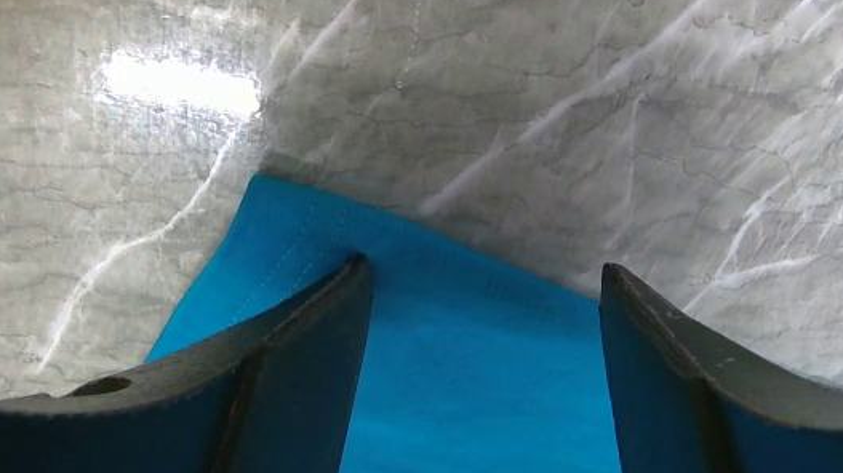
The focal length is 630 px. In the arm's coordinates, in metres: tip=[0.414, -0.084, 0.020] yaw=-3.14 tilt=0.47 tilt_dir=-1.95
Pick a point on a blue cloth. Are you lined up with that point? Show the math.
Blue cloth: pixel (480, 472)
Going straight down, the gripper lands at: (478, 258)
Offset right in the image ≈ 0.000 m
Offset up in the image ≈ -0.081 m
Image right, in the arm's axes = (cos(yaw), sin(yaw)) = (cos(-3.14), sin(-3.14)) = (-1.000, -0.002)
Image up, in the arm's axes = (-sin(yaw), cos(yaw)) = (0.002, -1.000)
Move = offset right × image right + offset up × image up = 0.000 × (-1.000, -0.002) + (-0.081) × (0.002, -1.000) = (0.000, 0.081) m
Goal = tip + move = (0.414, -0.084) + (0.000, 0.081) = (0.414, -0.003) m
Distance to move = √(0.000² + 0.081²) = 0.081 m
Lined up (within 0.02 m)? 0.081 ≥ 0.02, so no
